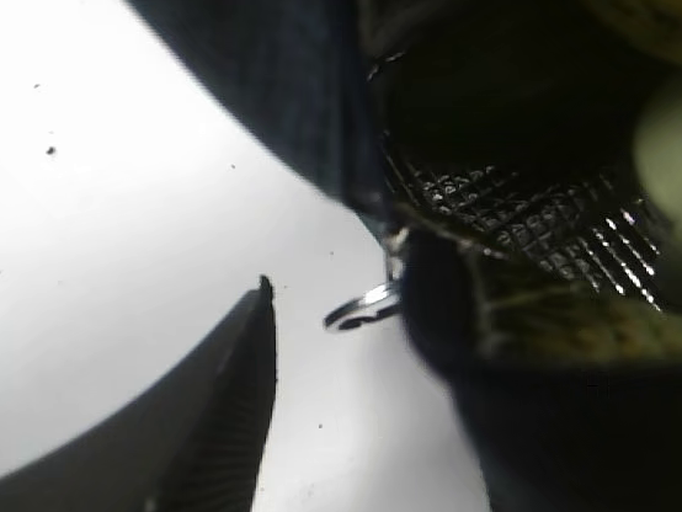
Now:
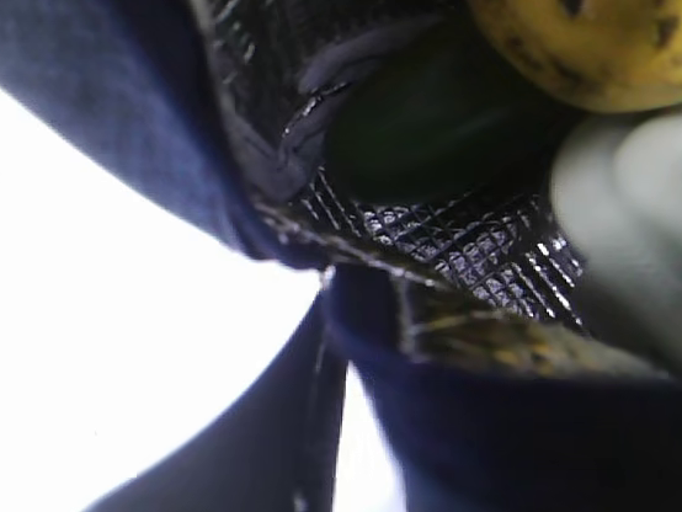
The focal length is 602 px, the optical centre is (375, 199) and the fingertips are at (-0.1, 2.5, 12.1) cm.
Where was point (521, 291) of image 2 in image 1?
[588, 266]
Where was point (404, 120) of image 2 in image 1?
[470, 84]
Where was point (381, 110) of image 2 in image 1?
[445, 74]
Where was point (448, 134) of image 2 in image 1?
[518, 98]
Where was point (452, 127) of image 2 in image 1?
[522, 91]
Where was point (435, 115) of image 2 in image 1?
[503, 78]
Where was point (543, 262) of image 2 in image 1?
[611, 237]
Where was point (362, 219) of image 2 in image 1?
[421, 189]
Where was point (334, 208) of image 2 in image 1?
[393, 177]
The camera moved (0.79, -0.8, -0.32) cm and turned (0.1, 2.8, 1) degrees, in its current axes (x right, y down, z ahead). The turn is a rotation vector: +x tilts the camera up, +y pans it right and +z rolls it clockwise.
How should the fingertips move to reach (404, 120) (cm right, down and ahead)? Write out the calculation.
In image 1: (470, 84)
Lens distortion: small
Without the rotation = (470, 84) rotated by (-0.1, -2.8, -1) degrees = (438, 84)
Parallax in y = 84 - 120 = -36 px
Pixels from centre = 84 - 199 = -115 px
Depth = (focal length · move down - pixels from centre · move ahead) / parallax = (602 · (-0.8) - (-115) · (-0.32)) / (-36) = (-481.6 - 36.8) / (-36) = -518.4 / (-36) = 14.4 cm
Right of the camera = (x - centre x) · depth / focal length = (404 - 375) · 14.4 / 602 = 0.7 cm
Down from the camera = (y - centre y) · depth / focal length = (120 - 199) · 14.4 / 602 = -1.9 cm
From the fingertips = (right, down, depth) - fingertips = (0.7, -1.9, 14.4) - (-0.1, 2.5, 12.1) = (0.8, -4.4, 2.3) cm
Between the fingers? no
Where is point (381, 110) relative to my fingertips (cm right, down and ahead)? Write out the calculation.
In image 1: (445, 74)
Lens distortion: small
Without the rotation = (445, 74) rotated by (-0.1, -2.8, -1) degrees = (413, 75)
Parallax in y = 75 - 110 = -35 px
Pixels from centre = 75 - 199 = -124 px
Depth = (focal length · move down - pixels from centre · move ahead) / parallax = (602 · (-0.8) - (-124) · (-0.32)) / (-35) = (-481.6 - 39.68) / (-35) = -521.28 / (-35) = 14.9 cm
Right of the camera = (x - centre x) · depth / focal length = (381 - 375) · 14.9 / 602 = 0.1 cm
Down from the camera = (y - centre y) · depth / focal length = (110 - 199) · 14.9 / 602 = -2.2 cm
From the fingertips = (right, down, depth) - fingertips = (0.1, -2.2, 14.9) - (-0.1, 2.5, 12.1) = (0.2, -4.7, 2.8) cm
Between the fingers? no
